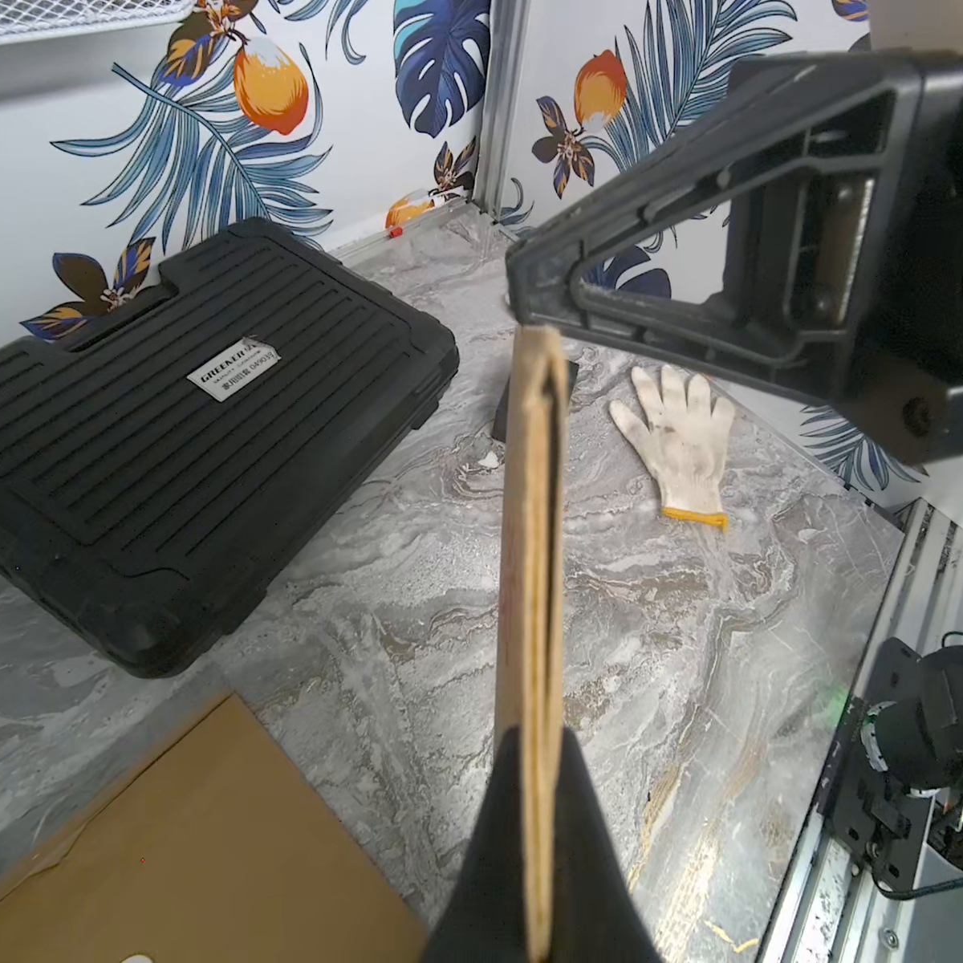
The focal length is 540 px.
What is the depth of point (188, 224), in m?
0.551
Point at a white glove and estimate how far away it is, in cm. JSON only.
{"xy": [681, 439], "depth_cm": 62.8}
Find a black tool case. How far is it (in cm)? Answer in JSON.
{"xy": [136, 496], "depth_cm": 37.9}
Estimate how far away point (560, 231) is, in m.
0.116
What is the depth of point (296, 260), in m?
0.553
